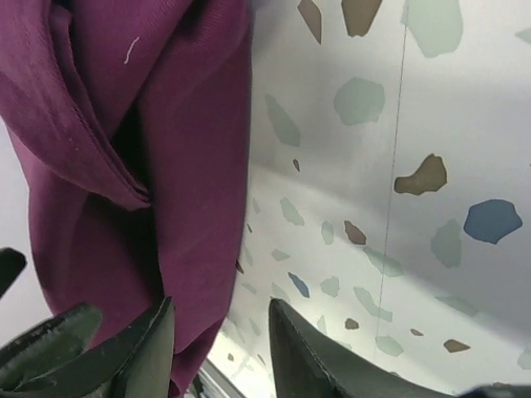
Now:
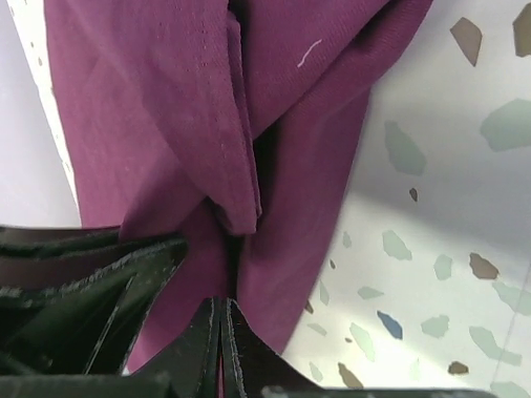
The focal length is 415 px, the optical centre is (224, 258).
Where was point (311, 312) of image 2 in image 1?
[242, 272]
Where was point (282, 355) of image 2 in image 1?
[229, 311]
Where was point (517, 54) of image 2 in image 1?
[348, 33]
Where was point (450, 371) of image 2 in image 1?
[346, 326]
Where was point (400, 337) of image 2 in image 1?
[307, 296]
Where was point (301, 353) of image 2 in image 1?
[242, 310]
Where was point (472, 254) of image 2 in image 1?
[346, 221]
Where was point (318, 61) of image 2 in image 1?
[138, 57]
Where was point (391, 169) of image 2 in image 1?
[276, 140]
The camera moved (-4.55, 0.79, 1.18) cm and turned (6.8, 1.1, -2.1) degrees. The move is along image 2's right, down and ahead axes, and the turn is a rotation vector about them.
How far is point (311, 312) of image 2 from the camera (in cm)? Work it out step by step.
In image 1: (242, 272)
Lens distortion: small
Corrected for the turn = (242, 272) rotated by (-6.8, -1.1, 2.1) degrees = (233, 322)
Parallax in x = 233 - 311 = -78 px
Pixels from centre = 233 - 224 = 9 px
Depth = (focal length · move right - pixels from centre · move ahead) / parallax = (415 · (-4.55) - 9 · 1.18) / (-78) = (-1888.25 - 10.62) / (-78) = -1898.87 / (-78) = 24.3 cm
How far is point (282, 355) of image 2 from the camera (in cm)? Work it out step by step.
In image 1: (229, 311)
Lens distortion: small
Corrected for the turn = (229, 311) rotated by (-6.8, -1.1, 2.1) degrees = (218, 362)
Parallax in x = 218 - 282 = -64 px
Pixels from centre = 218 - 224 = -6 px
Depth = (focal length · move right - pixels from centre · move ahead) / parallax = (415 · (-4.55) - (-6) · 1.18) / (-64) = (-1888.25 - (-7.08)) / (-64) = -1881.17 / (-64) = 29.4 cm
